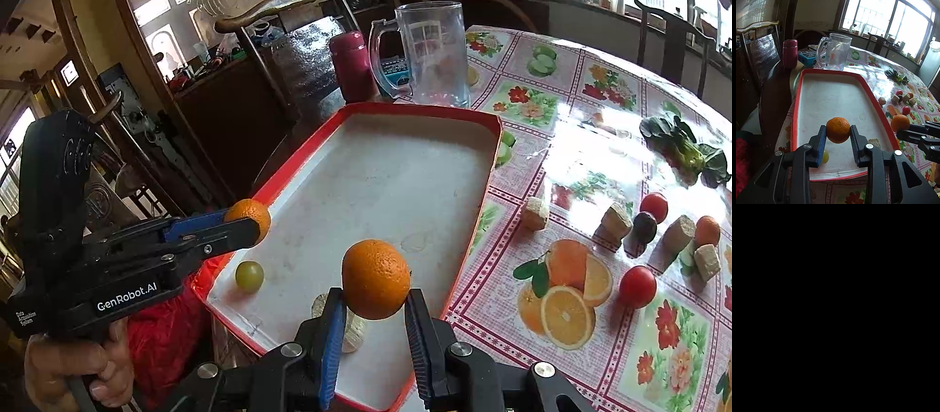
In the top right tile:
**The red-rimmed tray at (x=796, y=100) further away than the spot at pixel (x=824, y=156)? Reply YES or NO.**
YES

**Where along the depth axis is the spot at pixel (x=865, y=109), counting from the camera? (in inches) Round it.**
I'd say 10 inches.

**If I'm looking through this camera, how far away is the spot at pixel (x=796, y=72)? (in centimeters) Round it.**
It's about 38 centimeters away.

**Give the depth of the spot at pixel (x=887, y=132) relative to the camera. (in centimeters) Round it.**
Looks like 20 centimeters.

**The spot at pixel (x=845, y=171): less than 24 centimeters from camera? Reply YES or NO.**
YES

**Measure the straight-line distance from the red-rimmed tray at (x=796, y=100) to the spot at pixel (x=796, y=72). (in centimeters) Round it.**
~24 centimeters

